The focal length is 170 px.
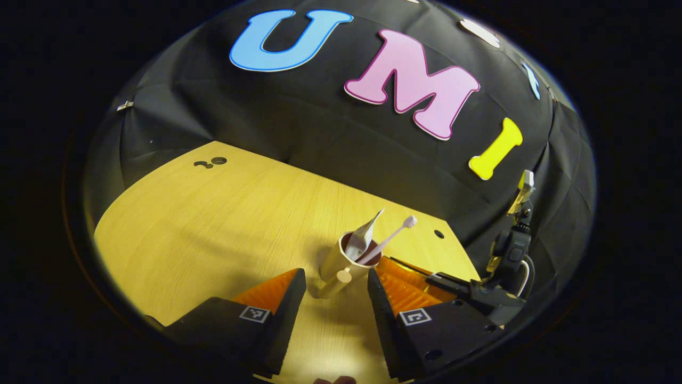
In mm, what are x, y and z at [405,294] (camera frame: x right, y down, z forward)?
(43, 73, 89)

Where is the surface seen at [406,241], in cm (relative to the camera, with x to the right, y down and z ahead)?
(19.5, 14.9, 46.2)

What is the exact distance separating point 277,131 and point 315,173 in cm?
20.8

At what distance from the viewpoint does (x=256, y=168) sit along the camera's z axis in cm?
48.3

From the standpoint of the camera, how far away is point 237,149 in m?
0.534

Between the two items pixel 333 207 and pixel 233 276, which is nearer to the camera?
pixel 233 276

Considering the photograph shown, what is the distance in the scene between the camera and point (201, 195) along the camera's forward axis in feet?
0.995

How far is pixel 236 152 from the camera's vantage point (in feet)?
1.666

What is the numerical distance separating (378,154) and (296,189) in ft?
0.894

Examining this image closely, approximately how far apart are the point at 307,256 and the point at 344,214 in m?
0.192

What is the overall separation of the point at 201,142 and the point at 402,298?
0.778 metres

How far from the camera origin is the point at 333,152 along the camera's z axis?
0.516 m

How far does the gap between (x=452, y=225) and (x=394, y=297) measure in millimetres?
792

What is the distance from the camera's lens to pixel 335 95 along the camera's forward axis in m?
0.380

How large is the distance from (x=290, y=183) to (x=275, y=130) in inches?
7.84

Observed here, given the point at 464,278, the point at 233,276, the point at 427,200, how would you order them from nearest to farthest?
the point at 233,276 < the point at 464,278 < the point at 427,200

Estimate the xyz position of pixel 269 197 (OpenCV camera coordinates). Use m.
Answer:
(-0.177, 0.001, 0.404)

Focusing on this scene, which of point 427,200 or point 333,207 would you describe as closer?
point 333,207

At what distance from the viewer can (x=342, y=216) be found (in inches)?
17.75

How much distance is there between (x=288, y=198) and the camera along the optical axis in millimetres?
427

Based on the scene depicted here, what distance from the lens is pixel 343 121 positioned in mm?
437

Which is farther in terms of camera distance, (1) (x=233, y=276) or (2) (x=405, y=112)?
(2) (x=405, y=112)

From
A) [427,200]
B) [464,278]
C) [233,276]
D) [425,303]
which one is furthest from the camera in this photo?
[427,200]
